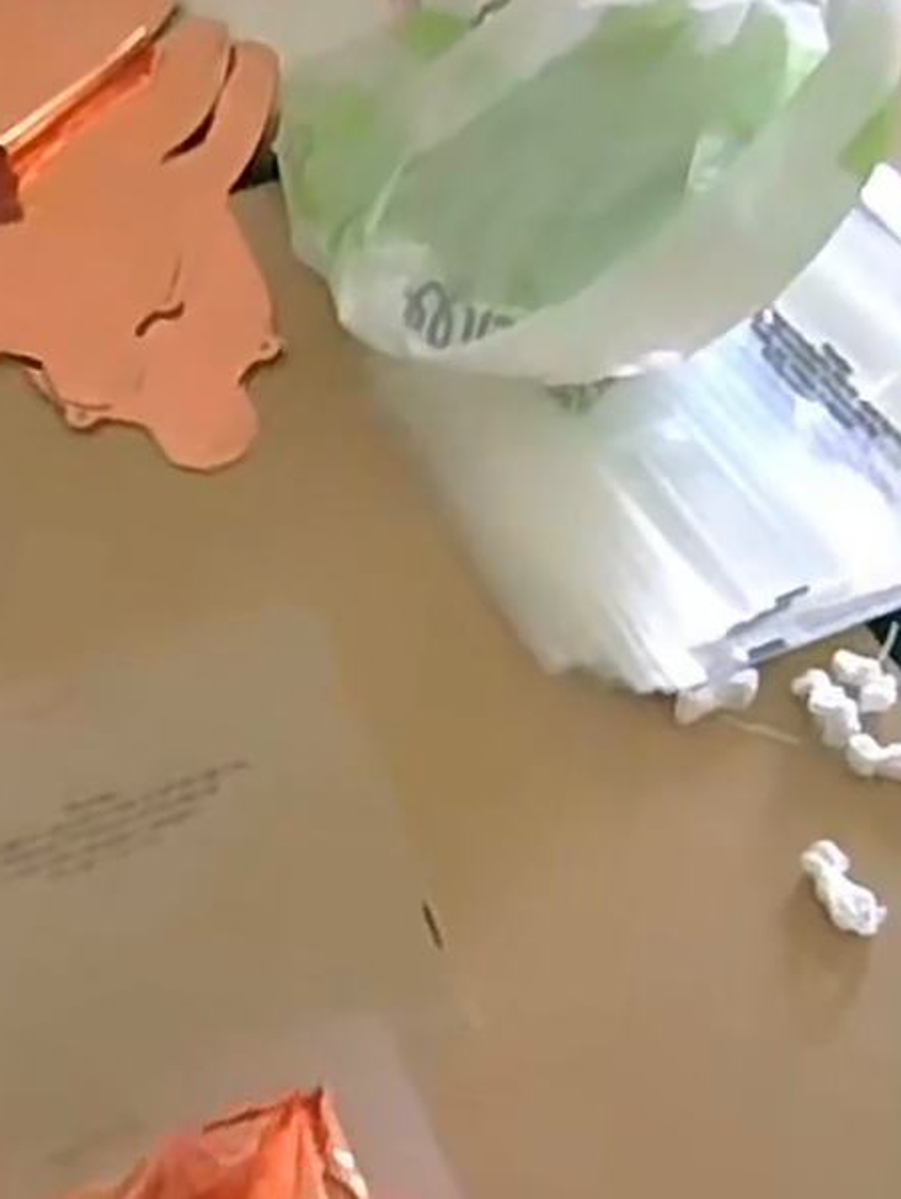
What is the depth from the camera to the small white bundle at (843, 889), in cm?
51.6
